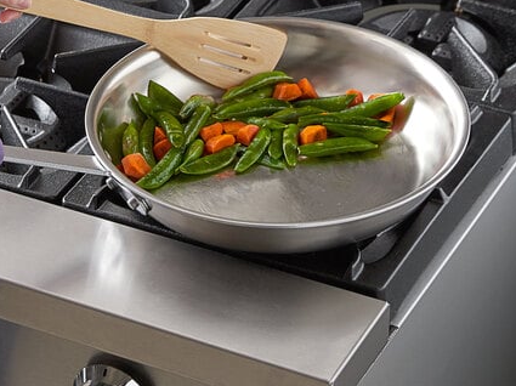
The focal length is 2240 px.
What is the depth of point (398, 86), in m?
2.17
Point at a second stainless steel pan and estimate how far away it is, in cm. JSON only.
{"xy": [311, 185], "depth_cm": 208.3}
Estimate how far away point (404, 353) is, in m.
2.04
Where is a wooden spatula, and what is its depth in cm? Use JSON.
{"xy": [177, 38], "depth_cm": 217.6}
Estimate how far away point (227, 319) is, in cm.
195.4
